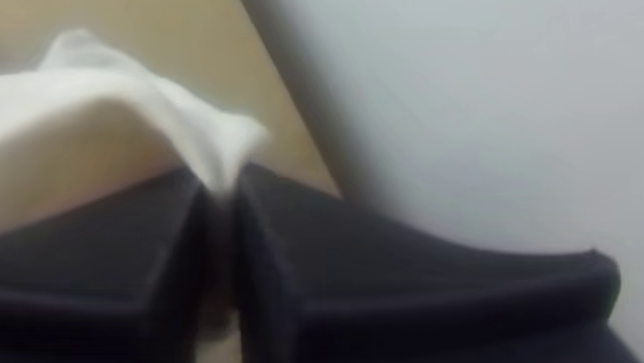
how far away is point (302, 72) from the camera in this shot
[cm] 82.2 cm
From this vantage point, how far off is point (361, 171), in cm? 78.4 cm
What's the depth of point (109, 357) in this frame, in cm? 4.1 cm
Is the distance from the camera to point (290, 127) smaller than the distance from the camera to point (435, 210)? Yes
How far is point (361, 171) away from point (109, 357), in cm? 74.8 cm
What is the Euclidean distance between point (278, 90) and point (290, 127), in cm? 4.8 cm
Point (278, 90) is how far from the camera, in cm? 61.4 cm
